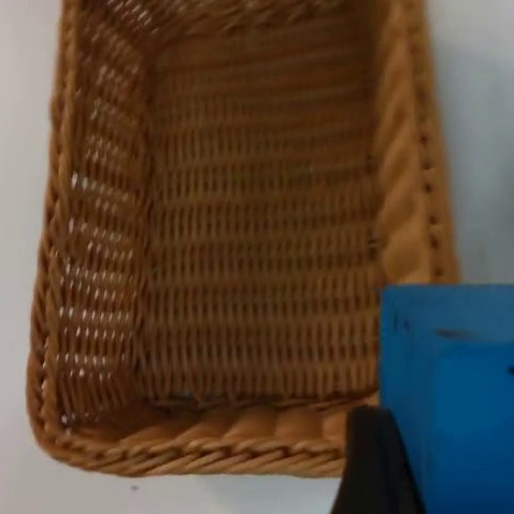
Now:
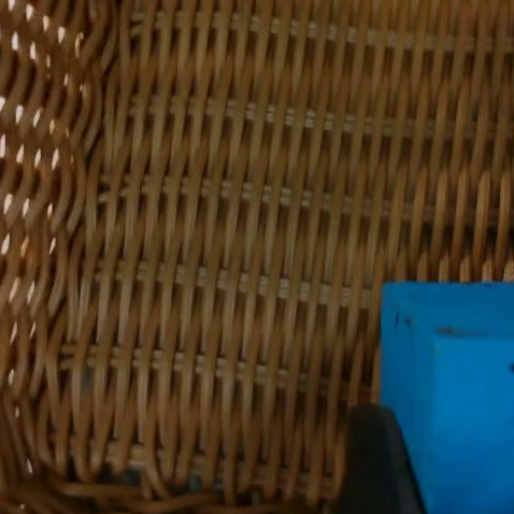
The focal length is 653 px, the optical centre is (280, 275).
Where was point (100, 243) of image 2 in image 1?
[157, 290]
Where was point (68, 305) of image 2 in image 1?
[145, 321]
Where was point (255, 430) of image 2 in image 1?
[238, 365]
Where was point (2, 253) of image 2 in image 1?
[112, 299]
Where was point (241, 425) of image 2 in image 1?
[232, 364]
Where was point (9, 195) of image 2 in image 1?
[112, 273]
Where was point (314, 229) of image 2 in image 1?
[255, 266]
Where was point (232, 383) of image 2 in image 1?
[225, 345]
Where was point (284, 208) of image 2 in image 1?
[241, 258]
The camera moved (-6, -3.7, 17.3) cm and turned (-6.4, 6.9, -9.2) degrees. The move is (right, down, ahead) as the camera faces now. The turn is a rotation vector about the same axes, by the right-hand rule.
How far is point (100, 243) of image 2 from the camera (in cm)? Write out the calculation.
Match in image 1: (157, 290)
Lens distortion: small
Corrected for the turn = (157, 290) rotated by (6.4, -6.9, 9.2) degrees = (78, 189)
Shift in y = 189 - 243 = -54 px
Pixels from centre = 189 - 275 = -86 px
Depth = (focal length * move down - pixels from centre * move ahead) / shift = (653 * (-3.7) - (-86) * 17.3) / (-54) = (-2416.1 - (-1487.8)) / (-54) = -928.3 / (-54) = 17.2 cm
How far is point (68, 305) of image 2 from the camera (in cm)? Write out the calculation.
Match in image 1: (145, 321)
Lens distortion: small
Corrected for the turn = (145, 321) rotated by (6.4, -6.9, 9.2) degrees = (61, 219)
Shift in y = 219 - 305 = -86 px
Pixels from centre = 219 - 275 = -56 px
Depth = (focal length * move down - pixels from centre * move ahead) / shift = (653 * (-3.7) - (-56) * 17.3) / (-86) = (-2416.1 - (-968.8)) / (-86) = -1447.3 / (-86) = 16.8 cm
